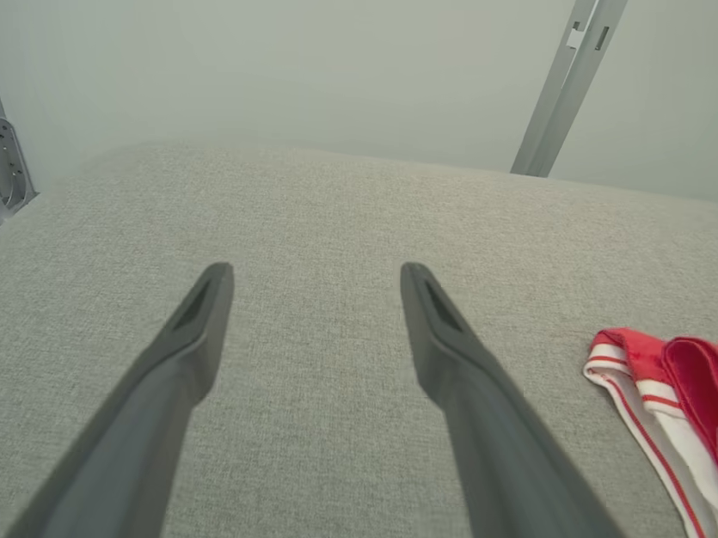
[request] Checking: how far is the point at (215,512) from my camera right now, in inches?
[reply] 6.8 inches
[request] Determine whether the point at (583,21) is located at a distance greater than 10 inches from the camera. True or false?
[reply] true
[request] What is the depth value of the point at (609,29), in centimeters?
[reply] 66.3 centimeters
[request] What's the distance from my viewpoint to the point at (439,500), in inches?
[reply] 7.7 inches
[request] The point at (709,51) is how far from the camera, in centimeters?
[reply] 68.6 centimeters
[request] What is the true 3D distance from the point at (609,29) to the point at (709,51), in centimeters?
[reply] 17.0 centimeters
